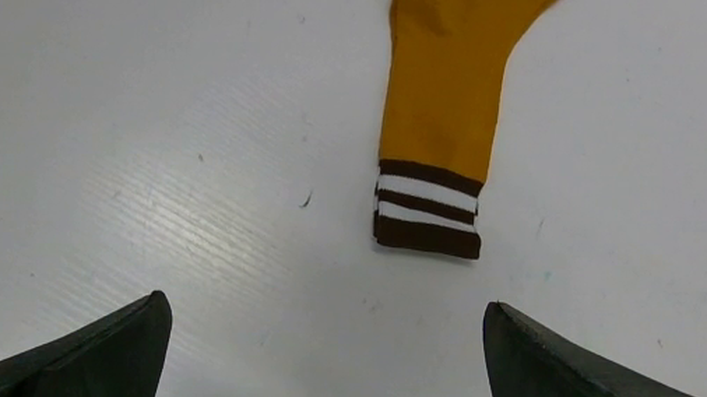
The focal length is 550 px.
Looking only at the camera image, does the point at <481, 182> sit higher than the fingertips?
yes
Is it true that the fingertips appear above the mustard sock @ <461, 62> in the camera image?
no
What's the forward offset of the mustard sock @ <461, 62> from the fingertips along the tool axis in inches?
10.0 inches
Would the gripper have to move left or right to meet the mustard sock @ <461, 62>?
right
